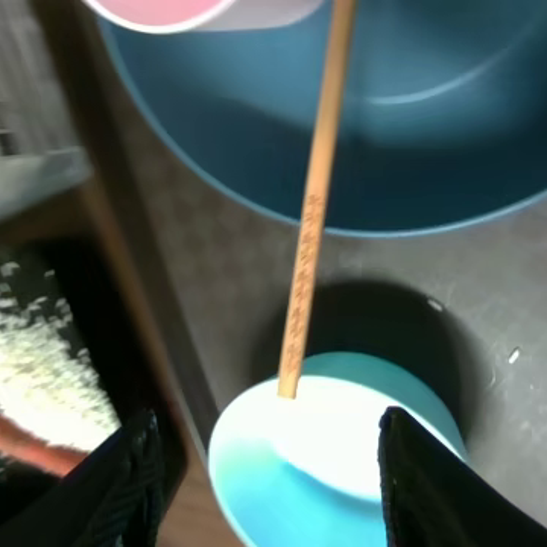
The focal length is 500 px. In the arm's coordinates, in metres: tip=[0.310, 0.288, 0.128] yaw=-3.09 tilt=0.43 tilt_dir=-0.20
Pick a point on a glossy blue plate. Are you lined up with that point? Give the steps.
Glossy blue plate: pixel (505, 90)
Where the gripper would land: (390, 259)
Offset right in the picture ≈ 0.036 m
Offset up in the picture ≈ 0.068 m
Picture right, in the arm's axes = (cos(yaw), sin(yaw)) = (cos(-3.09), sin(-3.09)) = (-0.999, -0.052)
Picture up, in the arm's axes = (-sin(yaw), cos(yaw)) = (0.052, -0.999)
Move = offset right · picture right + offset up · picture up = 0.036 · (-0.999, -0.052) + 0.068 · (0.052, -0.999) = (-0.032, -0.070) m
Goal = tip + move = (0.310, 0.288) + (-0.032, -0.070) = (0.278, 0.218) m
Length of the move = √((-0.032)² + (-0.070)²) = 0.077 m
Lined up (within 0.02 m)? 0.077 ≥ 0.02, so no
